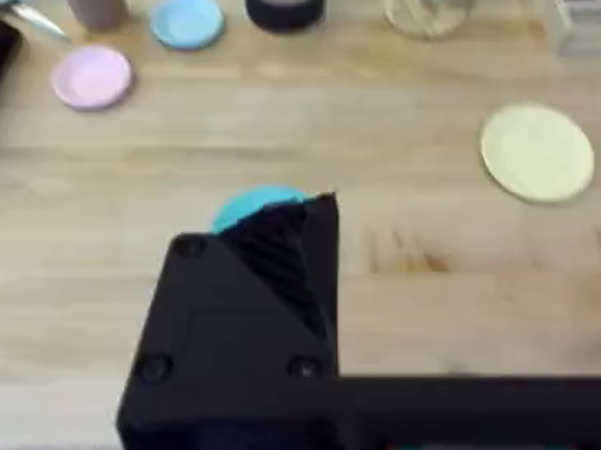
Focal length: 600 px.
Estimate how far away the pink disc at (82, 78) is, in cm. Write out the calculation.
True size ≈ 8.1 cm
Edges: (53, 78), (131, 78)
Size in the image = 131 - 53 = 78 px
Distance from the camera = focal length × true size / size in the image = 600 × 8.1 / 78 = 62.3 cm
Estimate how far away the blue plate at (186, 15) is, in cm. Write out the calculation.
True size ≈ 8.0 cm
Edges: (151, 21), (222, 21)
Size in the image = 222 - 151 = 71 px
Distance from the camera = focal length × true size / size in the image = 600 × 8.0 / 71 = 67.6 cm
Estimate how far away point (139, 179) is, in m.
0.594
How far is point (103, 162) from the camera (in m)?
0.602
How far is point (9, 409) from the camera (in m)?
0.488
